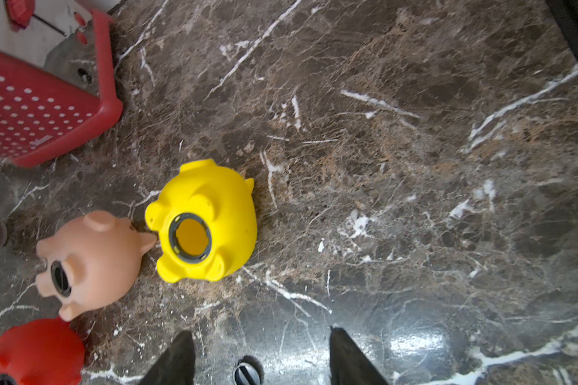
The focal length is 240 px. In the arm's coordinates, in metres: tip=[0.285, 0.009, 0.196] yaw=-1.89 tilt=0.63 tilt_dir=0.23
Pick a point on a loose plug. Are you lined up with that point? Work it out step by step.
Loose plug: at (247, 375)
Spot straight below the gripper: (321, 266)
Gap right in the picture ≈ -0.091 m
Gap up in the picture ≈ -0.132 m
Picture right, in the arm's axes = (cos(yaw), sin(yaw)) = (cos(-1.89), sin(-1.89)) = (-0.314, -0.949)
Picture up, in the arm's axes = (-sin(yaw), cos(yaw)) = (0.949, -0.314)
Move = gap right * picture right + gap up * picture up = -0.091 * (-0.314, -0.949) + (-0.132) * (0.949, -0.314) = (-0.097, 0.128) m
Target = tip + move = (0.285, 0.009) + (-0.097, 0.128) = (0.188, 0.137) m
Length of the move = sqrt((-0.097)^2 + 0.128^2) = 0.161 m
Lined up (within 0.02 m)? 0.161 >= 0.02, so no
